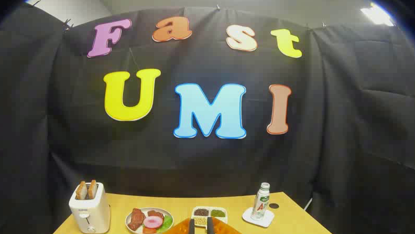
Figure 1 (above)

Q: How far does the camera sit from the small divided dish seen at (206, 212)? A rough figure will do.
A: 607 mm
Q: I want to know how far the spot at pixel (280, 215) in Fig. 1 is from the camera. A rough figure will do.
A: 612 mm
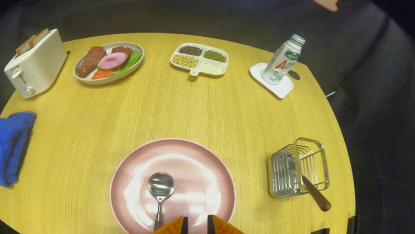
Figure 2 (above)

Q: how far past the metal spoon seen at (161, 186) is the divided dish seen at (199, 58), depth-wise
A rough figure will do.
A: 237 mm
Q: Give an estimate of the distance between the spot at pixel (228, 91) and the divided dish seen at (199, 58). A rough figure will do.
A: 145 mm
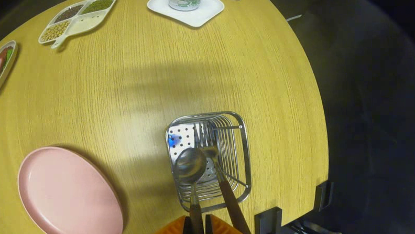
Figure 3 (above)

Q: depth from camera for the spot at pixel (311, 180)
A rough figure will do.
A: 302 mm
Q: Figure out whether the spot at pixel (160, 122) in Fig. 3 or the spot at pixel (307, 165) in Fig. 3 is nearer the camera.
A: The spot at pixel (160, 122) in Fig. 3
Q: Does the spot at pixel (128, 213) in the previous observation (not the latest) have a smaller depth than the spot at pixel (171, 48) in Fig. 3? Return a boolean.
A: True
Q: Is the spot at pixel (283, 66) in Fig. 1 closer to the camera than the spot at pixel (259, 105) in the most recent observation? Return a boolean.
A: False
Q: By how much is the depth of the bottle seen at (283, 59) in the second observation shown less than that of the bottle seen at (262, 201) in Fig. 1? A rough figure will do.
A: 174 mm
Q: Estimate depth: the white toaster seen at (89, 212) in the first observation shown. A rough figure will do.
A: 348 mm
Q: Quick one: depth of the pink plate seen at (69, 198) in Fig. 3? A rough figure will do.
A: 182 mm
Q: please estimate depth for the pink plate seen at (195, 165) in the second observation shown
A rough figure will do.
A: 283 mm
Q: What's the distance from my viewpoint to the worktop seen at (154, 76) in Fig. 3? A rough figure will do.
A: 257 mm
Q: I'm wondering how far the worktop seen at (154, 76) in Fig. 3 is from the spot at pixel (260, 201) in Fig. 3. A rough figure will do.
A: 307 mm
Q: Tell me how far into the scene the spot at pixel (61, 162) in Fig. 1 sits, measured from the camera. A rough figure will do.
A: 693 mm
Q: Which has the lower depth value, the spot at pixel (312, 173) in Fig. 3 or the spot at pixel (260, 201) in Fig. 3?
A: The spot at pixel (260, 201) in Fig. 3
